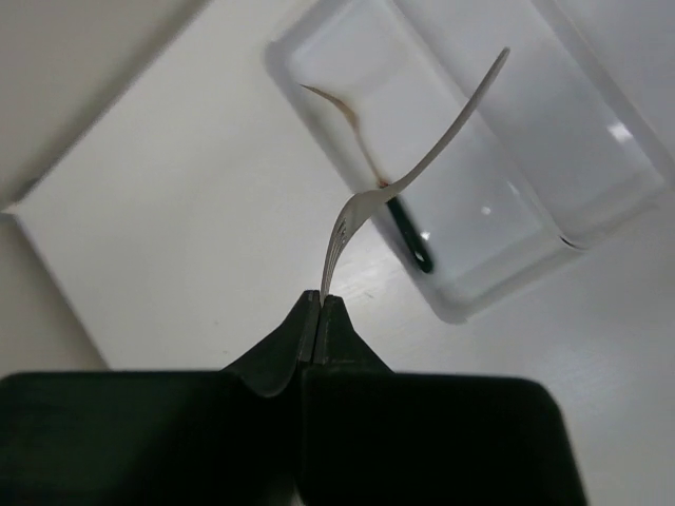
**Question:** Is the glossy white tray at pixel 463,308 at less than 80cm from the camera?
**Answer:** Yes

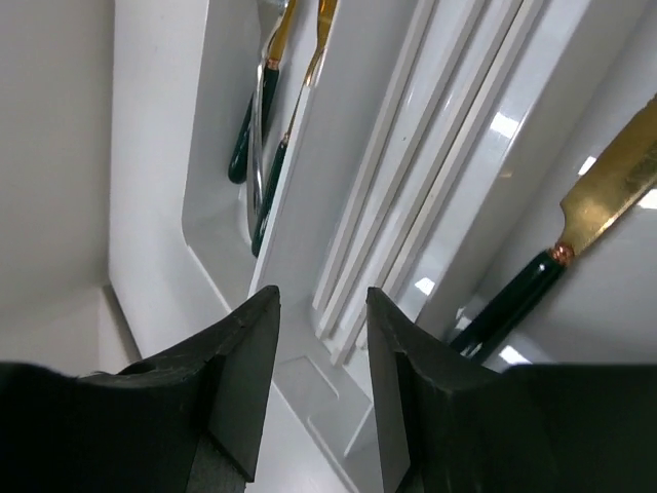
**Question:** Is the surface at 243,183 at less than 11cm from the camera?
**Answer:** No

